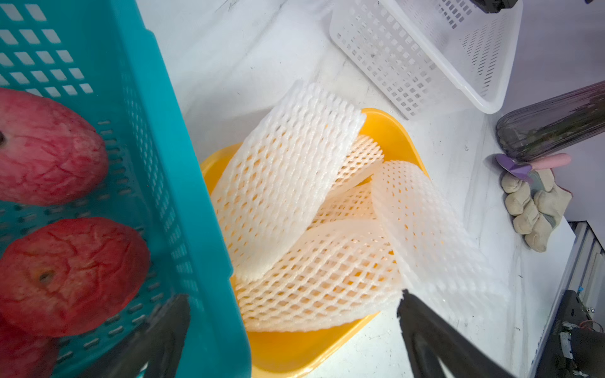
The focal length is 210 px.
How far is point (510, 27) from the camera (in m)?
0.338
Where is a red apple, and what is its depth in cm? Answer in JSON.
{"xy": [53, 154], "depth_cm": 13.0}
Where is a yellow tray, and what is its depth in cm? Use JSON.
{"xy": [286, 353], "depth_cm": 15.6}
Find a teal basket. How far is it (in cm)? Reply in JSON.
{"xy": [80, 55], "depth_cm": 15.8}
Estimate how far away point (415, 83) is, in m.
0.285
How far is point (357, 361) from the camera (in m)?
0.229
